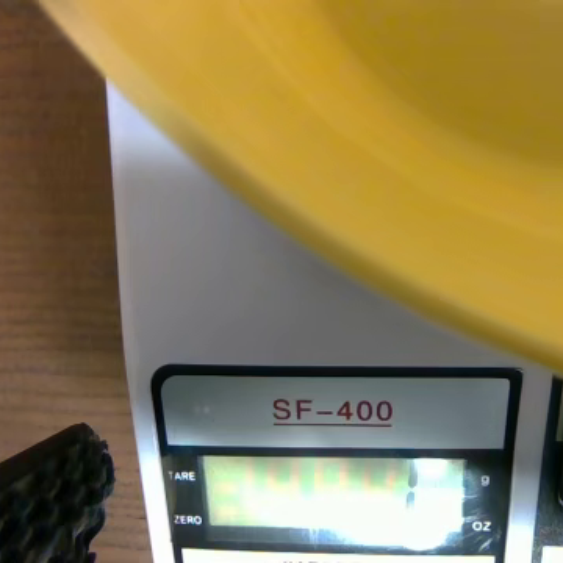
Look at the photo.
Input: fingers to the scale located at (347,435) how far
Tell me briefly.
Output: Something like 0.5cm.
